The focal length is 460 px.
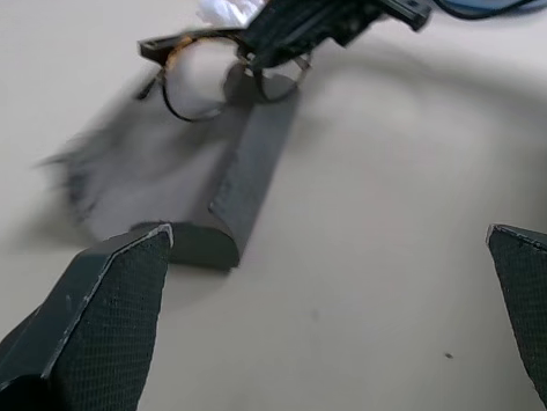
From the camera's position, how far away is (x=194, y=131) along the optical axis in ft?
0.95

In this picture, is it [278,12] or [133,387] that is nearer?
[133,387]

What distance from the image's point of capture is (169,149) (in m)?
0.28

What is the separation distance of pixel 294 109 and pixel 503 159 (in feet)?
0.48

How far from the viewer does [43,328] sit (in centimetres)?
6.3

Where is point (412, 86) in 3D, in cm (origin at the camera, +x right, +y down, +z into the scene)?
(11.0, -9.5, 35.9)

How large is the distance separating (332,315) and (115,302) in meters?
0.15

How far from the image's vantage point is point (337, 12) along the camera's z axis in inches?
10.63

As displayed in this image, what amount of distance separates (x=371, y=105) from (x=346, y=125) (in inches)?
1.35

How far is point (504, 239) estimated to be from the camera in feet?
0.31

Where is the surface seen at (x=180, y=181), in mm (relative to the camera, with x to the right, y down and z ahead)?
(-50, -13, 251)

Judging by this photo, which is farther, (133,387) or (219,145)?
(219,145)

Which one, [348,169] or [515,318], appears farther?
[348,169]

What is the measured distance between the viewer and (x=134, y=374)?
0.08 metres

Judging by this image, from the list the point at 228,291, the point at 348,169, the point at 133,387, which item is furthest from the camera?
the point at 348,169

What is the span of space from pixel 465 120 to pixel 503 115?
3.4 cm

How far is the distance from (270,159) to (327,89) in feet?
0.34

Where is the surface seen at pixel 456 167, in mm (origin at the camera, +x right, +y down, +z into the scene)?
(118, -25, 291)

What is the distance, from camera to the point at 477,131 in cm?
31.8

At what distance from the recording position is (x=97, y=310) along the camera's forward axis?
0.223ft

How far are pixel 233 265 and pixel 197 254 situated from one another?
1.9 cm

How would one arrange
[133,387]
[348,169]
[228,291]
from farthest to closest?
[348,169], [228,291], [133,387]

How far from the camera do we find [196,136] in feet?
0.94
